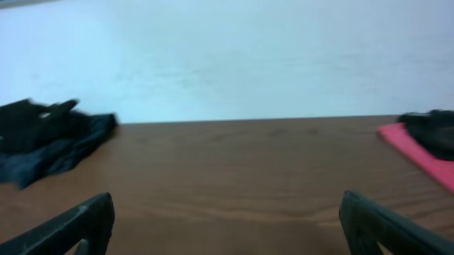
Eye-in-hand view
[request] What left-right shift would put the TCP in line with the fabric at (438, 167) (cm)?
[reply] 33.1 to the right
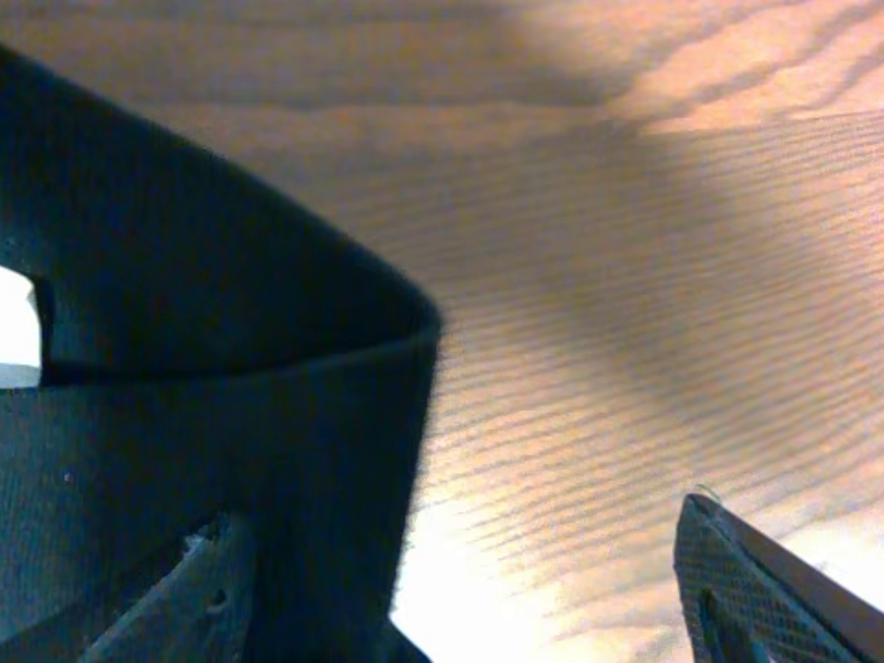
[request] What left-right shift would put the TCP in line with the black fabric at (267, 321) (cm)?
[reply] 4.7 to the left
